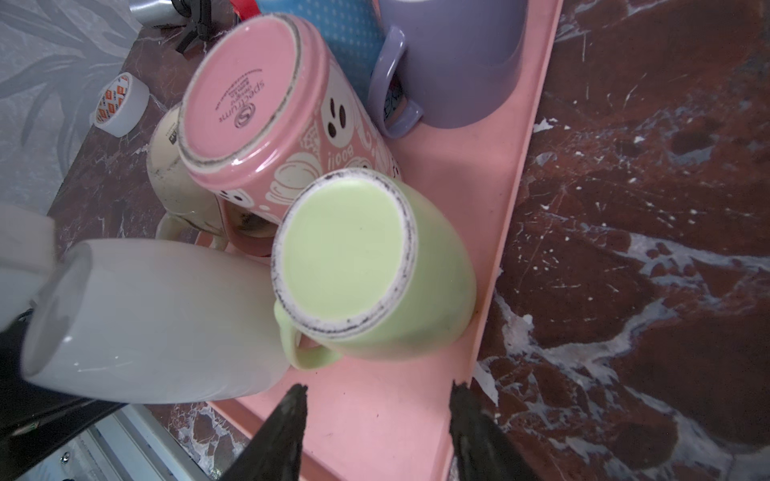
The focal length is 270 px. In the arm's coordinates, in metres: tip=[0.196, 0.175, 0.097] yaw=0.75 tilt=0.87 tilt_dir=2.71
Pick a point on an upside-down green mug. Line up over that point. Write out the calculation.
Upside-down green mug: pixel (349, 258)
Where the gripper would land: (427, 370)
Gap right in the picture ≈ 0.000 m
Gap up in the picture ≈ 0.042 m
Picture right, in the arm's axes = (cos(yaw), sin(yaw)) = (cos(0.75), sin(0.75)) = (0.732, 0.682)
Picture up, in the arm's axes = (-sin(yaw), cos(yaw)) = (-0.682, 0.732)
Move = gap right · picture right + gap up · picture up = 0.000 · (0.732, 0.682) + 0.042 · (-0.682, 0.732) = (-0.029, 0.031) m
Target = tip + move = (0.196, 0.175) + (-0.029, 0.031) = (0.167, 0.206) m
Length of the move = √((-0.029)² + 0.031²) = 0.042 m
Lined up before moving (within 0.02 m)? 0.042 ≥ 0.02, so no
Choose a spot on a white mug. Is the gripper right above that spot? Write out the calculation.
White mug: pixel (158, 316)
Where the gripper would land: (427, 370)
Gap right in the picture ≈ -0.092 m
Gap up in the picture ≈ 0.026 m
Picture right, in the arm's axes = (cos(yaw), sin(yaw)) = (cos(0.75), sin(0.75)) = (0.732, 0.682)
Picture up, in the arm's axes = (-sin(yaw), cos(yaw)) = (-0.682, 0.732)
Move = gap right · picture right + gap up · picture up = -0.092 · (0.732, 0.682) + 0.026 · (-0.682, 0.732) = (-0.085, -0.044) m
Target = tip + move = (0.196, 0.175) + (-0.085, -0.044) = (0.111, 0.131) m
Length of the move = √((-0.085)² + (-0.044)²) = 0.096 m
Lined up (within 0.02 m)? 0.096 ≥ 0.02, so no
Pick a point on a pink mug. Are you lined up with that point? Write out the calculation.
Pink mug: pixel (250, 96)
Where the gripper would land: (427, 370)
Gap right in the picture ≈ -0.047 m
Gap up in the picture ≈ 0.116 m
Picture right, in the arm's axes = (cos(yaw), sin(yaw)) = (cos(0.75), sin(0.75)) = (0.732, 0.682)
Picture up, in the arm's axes = (-sin(yaw), cos(yaw)) = (-0.682, 0.732)
Move = gap right · picture right + gap up · picture up = -0.047 · (0.732, 0.682) + 0.116 · (-0.682, 0.732) = (-0.114, 0.053) m
Target = tip + move = (0.196, 0.175) + (-0.114, 0.053) = (0.082, 0.228) m
Length of the move = √((-0.114)² + 0.053²) = 0.126 m
Lined up (within 0.02 m)? 0.126 ≥ 0.02, so no
